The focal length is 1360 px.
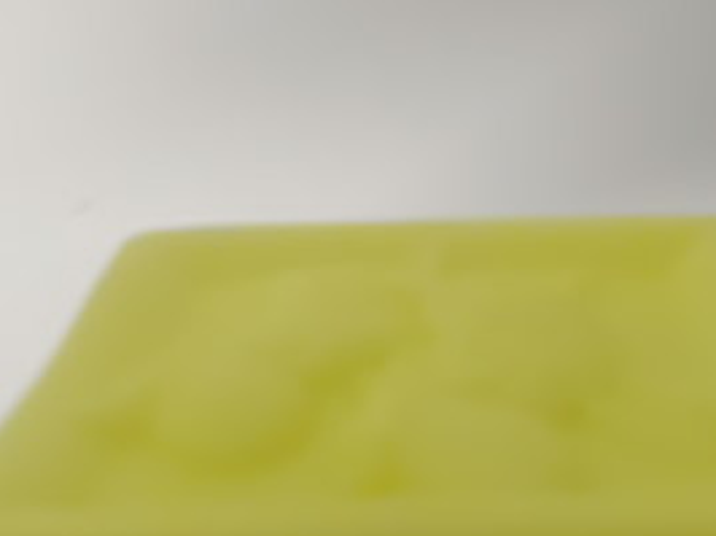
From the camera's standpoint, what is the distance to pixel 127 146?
0.781ft

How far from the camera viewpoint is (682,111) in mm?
228

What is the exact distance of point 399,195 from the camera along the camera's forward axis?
0.236 m

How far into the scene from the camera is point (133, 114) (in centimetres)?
23.6

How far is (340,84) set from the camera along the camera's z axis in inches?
9.12

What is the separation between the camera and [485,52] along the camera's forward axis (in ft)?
0.748

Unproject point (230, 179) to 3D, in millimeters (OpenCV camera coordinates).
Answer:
(-22, -16, 239)

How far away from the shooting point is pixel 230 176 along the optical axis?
0.782ft

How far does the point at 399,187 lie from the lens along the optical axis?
9.30 inches

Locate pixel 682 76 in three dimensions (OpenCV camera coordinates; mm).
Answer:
(55, -32, 227)

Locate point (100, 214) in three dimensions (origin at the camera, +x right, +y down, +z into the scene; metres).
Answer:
(-0.045, -0.009, 0.242)

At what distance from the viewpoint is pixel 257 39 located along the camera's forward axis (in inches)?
9.07
